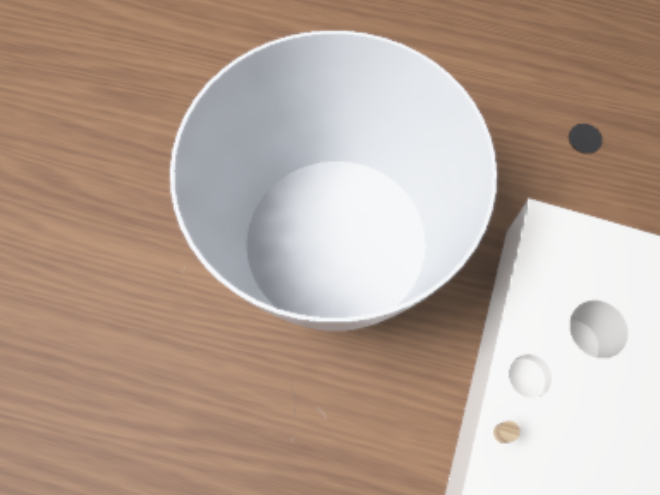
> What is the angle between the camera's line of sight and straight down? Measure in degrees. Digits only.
20
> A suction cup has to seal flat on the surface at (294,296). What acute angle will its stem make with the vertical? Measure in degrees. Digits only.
0
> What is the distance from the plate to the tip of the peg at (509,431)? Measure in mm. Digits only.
14
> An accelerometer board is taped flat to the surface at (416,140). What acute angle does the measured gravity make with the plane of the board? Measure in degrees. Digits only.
11
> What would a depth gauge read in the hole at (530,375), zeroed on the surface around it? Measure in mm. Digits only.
12
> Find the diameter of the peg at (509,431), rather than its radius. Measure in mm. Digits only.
10
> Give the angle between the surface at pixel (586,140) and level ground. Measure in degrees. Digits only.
0
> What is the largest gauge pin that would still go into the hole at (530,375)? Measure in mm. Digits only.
23
